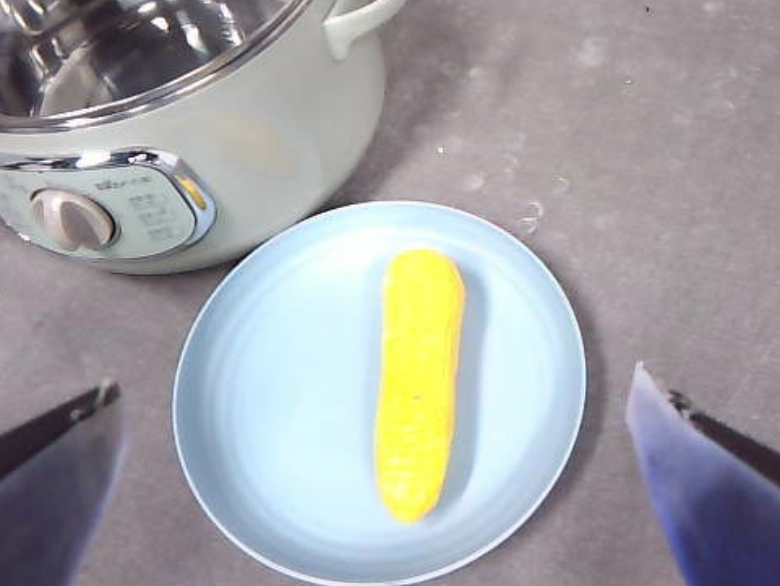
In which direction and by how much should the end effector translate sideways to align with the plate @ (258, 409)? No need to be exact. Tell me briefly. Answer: I'd say 6 centimeters to the left.
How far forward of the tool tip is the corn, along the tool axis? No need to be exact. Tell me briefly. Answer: Still 17 centimeters.
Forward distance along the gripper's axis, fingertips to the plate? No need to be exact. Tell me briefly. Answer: Still 20 centimeters.
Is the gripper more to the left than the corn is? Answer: yes
